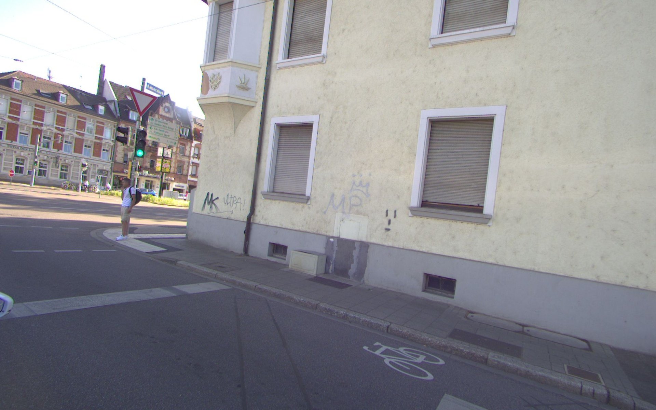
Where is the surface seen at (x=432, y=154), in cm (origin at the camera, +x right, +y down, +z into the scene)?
(208, -116, 684)

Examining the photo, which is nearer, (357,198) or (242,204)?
(357,198)

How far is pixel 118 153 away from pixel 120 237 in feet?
180

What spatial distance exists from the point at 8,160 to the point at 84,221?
45.5 metres

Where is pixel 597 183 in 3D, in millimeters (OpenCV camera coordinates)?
(4237, -467, 5333)

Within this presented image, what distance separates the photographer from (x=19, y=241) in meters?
7.58

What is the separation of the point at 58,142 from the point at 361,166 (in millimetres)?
57362

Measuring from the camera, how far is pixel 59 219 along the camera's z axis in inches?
485

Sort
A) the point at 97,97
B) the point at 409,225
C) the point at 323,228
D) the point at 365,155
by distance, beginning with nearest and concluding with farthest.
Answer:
the point at 409,225, the point at 365,155, the point at 323,228, the point at 97,97

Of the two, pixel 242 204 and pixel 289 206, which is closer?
pixel 289 206

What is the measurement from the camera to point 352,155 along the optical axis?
760 cm

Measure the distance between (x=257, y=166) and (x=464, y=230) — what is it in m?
5.35

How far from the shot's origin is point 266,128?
29.5 feet

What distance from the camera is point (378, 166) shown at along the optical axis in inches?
284

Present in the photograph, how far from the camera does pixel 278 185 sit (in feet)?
29.1

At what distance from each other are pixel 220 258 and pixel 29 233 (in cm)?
516

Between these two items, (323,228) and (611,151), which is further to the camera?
(323,228)

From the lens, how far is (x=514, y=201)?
19.4 ft

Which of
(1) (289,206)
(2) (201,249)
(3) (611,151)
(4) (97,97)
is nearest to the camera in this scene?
(3) (611,151)

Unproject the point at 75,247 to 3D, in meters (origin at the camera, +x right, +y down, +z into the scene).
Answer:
(-5.84, 0.74, 7.75)

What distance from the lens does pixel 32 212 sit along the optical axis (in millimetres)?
13101

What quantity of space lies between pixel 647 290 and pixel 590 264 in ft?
2.41

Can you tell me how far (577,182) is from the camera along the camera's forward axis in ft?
17.9
